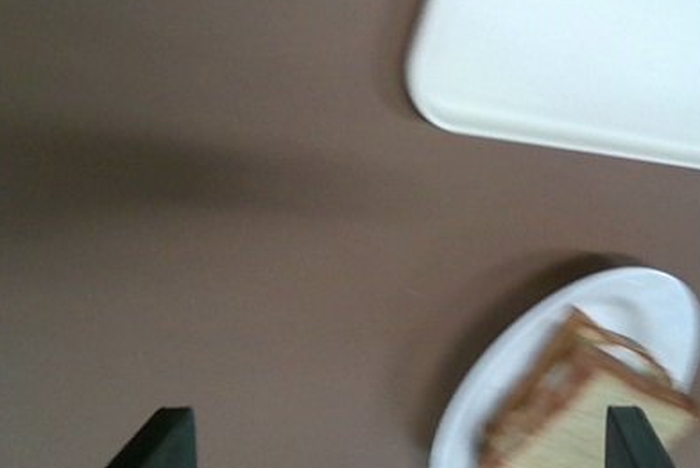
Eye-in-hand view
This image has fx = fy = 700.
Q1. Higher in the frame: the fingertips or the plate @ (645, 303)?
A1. The plate @ (645, 303)

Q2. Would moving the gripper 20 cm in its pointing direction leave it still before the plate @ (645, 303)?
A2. Yep

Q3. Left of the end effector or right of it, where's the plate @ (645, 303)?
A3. Right

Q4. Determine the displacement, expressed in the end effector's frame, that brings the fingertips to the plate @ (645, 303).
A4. 15.0 cm right, 6.8 cm down, 31.8 cm forward

